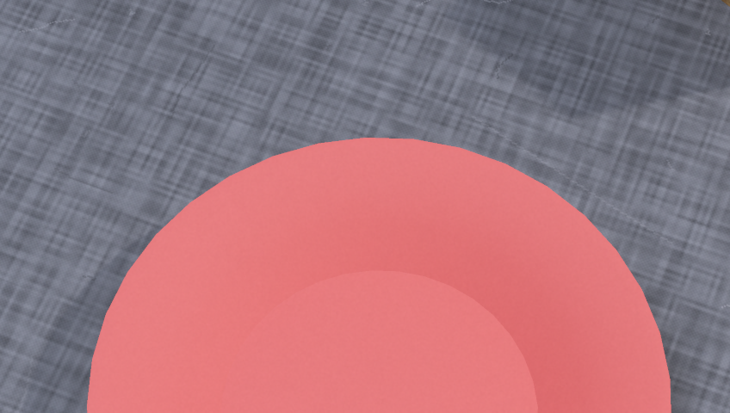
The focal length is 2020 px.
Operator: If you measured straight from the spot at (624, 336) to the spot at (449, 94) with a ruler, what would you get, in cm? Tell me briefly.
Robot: Close to 9.1 cm.
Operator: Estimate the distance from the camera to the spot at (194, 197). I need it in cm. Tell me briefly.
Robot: 54.3 cm, roughly.
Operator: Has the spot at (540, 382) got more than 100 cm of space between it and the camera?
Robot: nope
